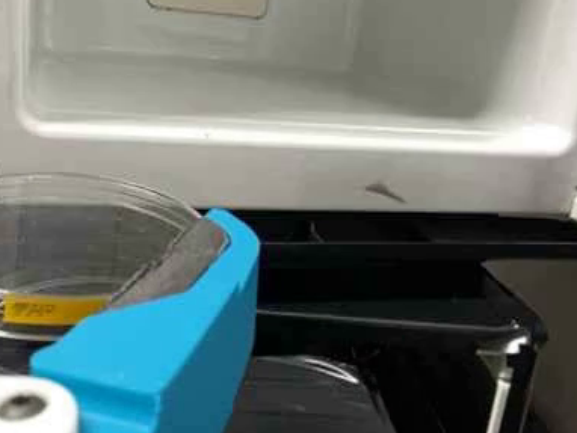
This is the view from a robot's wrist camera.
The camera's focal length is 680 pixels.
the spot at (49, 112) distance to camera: 28.8 cm
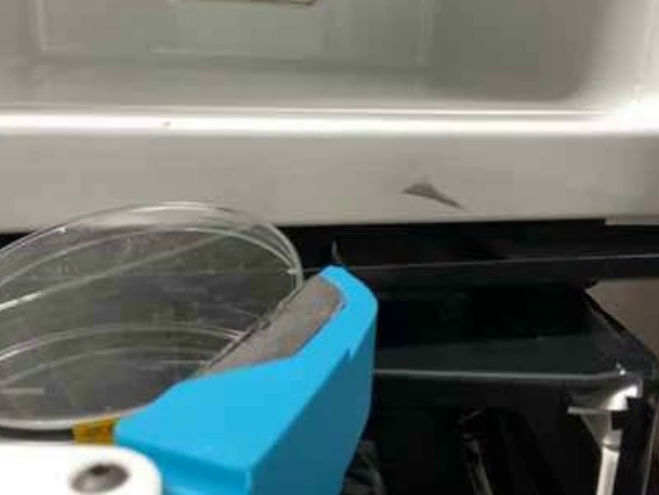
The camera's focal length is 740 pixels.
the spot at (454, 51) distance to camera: 47.8 cm
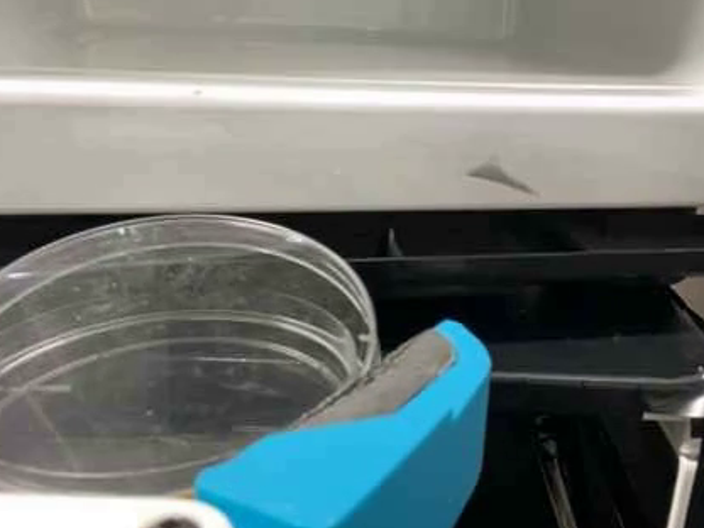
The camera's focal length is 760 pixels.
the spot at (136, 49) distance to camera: 39.8 cm
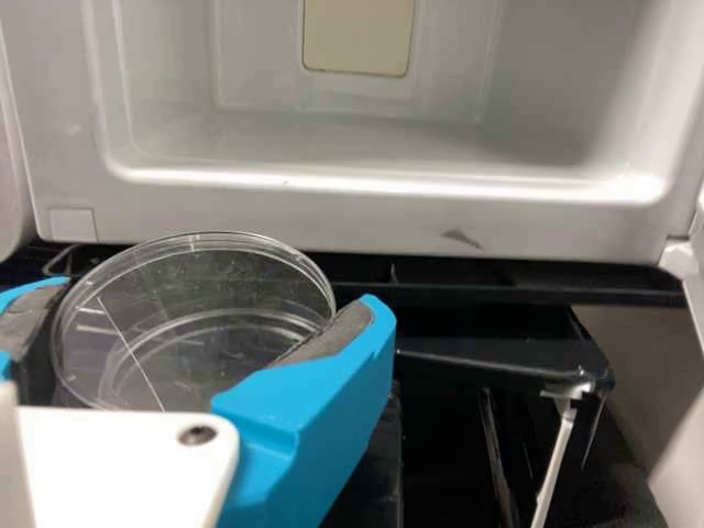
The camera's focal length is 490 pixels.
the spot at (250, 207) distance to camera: 23.4 cm
